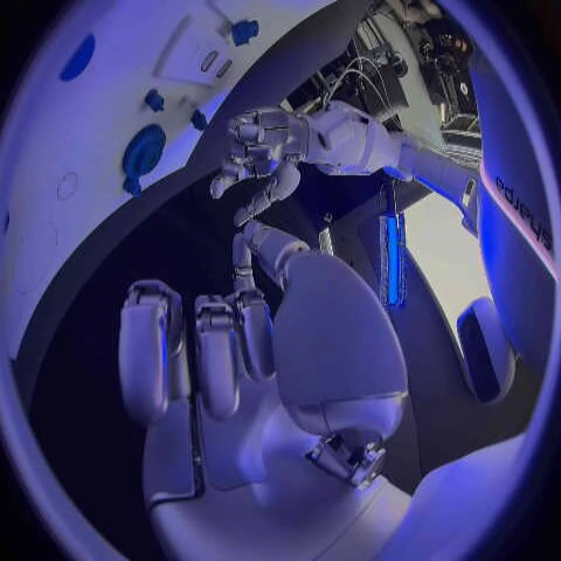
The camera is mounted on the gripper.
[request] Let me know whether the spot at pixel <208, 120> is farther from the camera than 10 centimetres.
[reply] yes
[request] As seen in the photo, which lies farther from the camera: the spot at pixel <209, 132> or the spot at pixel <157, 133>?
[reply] spot at pixel <209, 132>
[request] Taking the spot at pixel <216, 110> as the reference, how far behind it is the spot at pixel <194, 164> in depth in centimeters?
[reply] 12.4
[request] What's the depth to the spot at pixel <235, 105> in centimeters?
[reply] 24.9
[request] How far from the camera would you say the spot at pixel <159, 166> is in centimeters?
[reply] 19.2
